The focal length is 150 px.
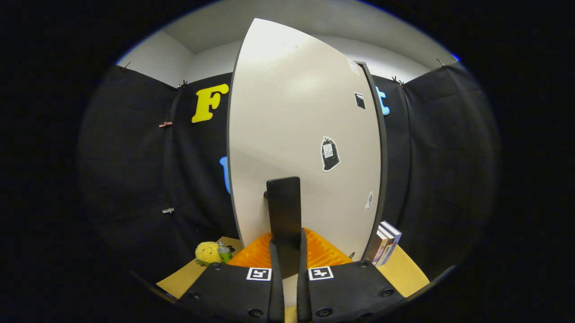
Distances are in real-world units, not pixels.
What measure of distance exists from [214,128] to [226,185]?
396 millimetres

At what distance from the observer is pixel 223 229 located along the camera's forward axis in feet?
2.583

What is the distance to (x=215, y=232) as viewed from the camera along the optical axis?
786 mm

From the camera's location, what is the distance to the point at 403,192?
2.342 ft

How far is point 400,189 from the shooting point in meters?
0.716

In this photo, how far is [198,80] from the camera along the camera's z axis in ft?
2.481

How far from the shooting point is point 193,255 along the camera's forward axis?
0.713 metres

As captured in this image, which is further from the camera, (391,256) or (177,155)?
(177,155)

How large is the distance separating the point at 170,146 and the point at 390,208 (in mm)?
1505

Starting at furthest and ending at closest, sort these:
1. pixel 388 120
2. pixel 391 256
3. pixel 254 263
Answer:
1. pixel 388 120
2. pixel 391 256
3. pixel 254 263

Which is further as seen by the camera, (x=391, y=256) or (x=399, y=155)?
(x=399, y=155)

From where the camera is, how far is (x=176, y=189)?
2.464 feet

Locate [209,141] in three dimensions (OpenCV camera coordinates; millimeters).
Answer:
(-485, -177, 776)

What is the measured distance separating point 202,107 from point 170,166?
0.493m

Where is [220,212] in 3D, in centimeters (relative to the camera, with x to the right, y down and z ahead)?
(-42.2, 31.3, 78.2)

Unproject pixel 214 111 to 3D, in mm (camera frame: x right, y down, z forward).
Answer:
(-467, -399, 769)

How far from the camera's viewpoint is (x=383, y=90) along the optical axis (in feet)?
2.143

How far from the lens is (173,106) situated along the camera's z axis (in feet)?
2.393

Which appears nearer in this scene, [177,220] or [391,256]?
[391,256]

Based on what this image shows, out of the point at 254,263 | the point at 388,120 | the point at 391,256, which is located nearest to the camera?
the point at 254,263

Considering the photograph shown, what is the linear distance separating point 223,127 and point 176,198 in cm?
62.8

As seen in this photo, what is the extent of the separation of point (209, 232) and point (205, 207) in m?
0.213

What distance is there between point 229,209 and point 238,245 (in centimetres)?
26.1
